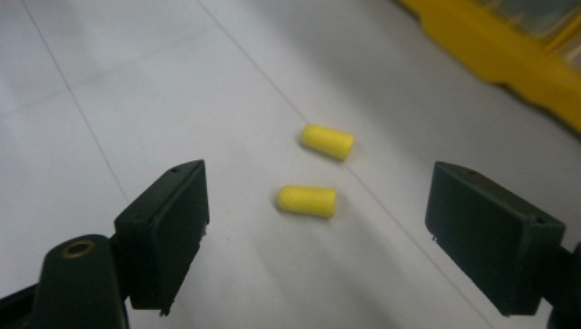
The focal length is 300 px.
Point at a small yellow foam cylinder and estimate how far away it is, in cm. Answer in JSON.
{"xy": [307, 200], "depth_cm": 12.6}
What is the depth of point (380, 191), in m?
0.140
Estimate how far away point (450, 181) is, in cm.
8.8
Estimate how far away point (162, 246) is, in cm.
6.7
